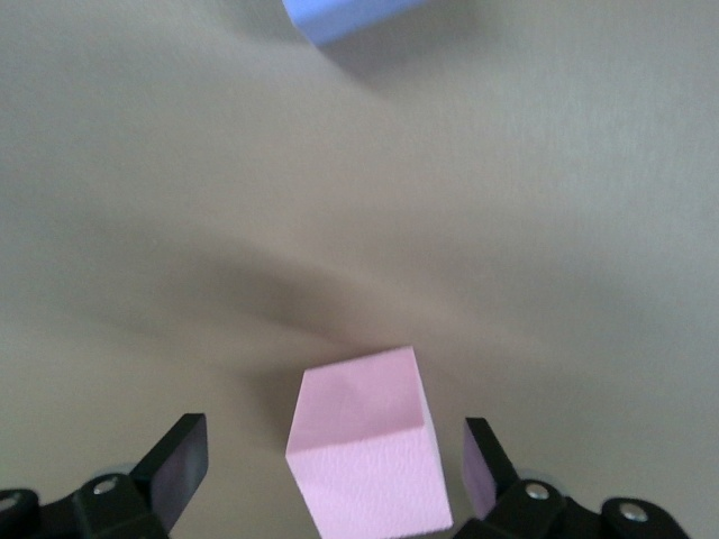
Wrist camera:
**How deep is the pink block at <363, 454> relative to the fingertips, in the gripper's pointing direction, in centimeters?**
The pink block at <363, 454>: 1.0 centimeters.

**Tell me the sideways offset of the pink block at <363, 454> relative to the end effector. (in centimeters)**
From here, 1.0 centimeters to the right.

